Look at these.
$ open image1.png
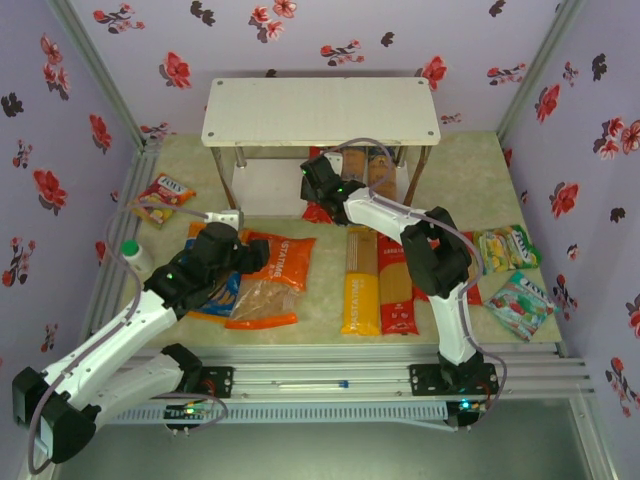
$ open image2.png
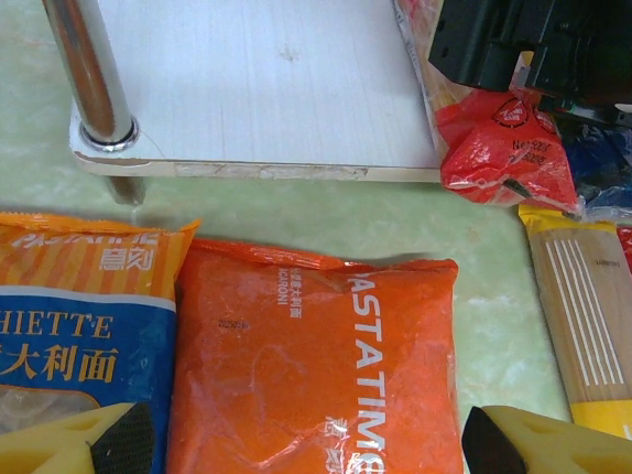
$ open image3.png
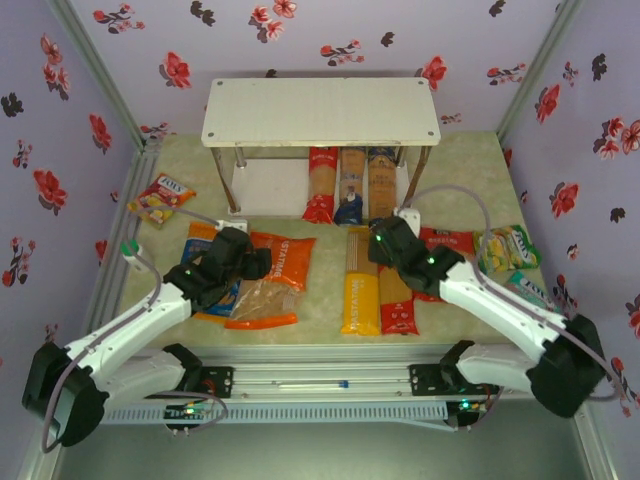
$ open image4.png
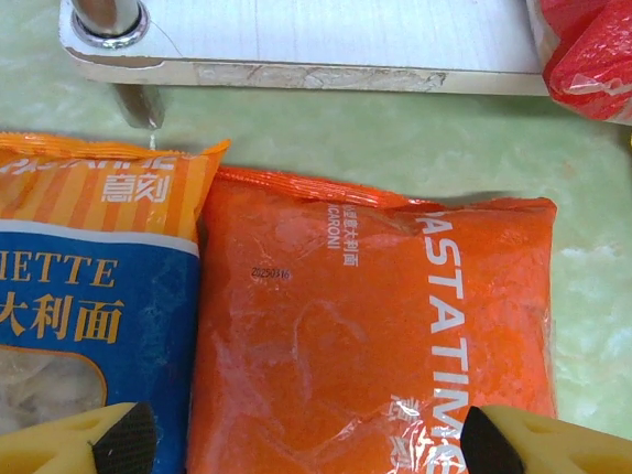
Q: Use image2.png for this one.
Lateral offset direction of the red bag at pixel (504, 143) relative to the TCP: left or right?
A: right
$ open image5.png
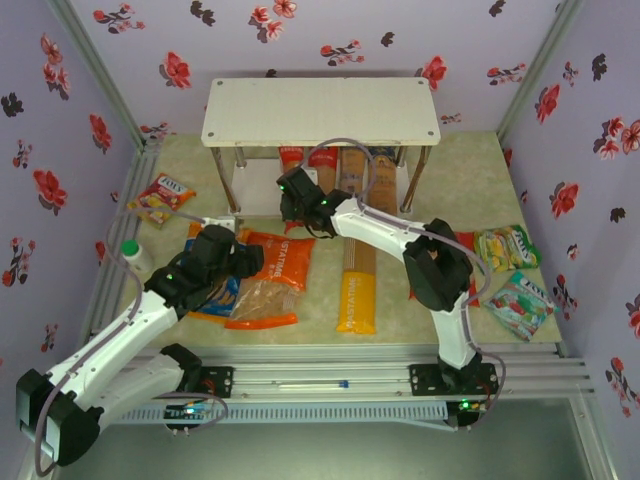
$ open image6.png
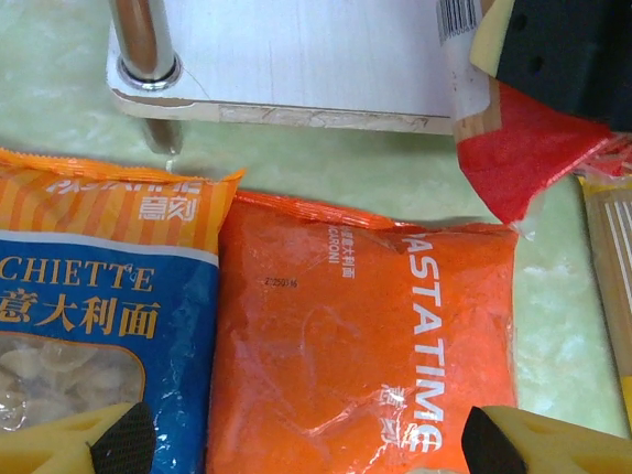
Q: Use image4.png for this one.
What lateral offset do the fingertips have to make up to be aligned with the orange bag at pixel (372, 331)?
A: 2.4 cm to the right
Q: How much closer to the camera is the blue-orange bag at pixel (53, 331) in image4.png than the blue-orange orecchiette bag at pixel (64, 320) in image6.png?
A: 3.1 cm
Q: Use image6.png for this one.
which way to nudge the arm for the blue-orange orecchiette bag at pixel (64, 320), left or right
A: left
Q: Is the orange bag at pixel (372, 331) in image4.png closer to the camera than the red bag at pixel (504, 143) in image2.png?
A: yes
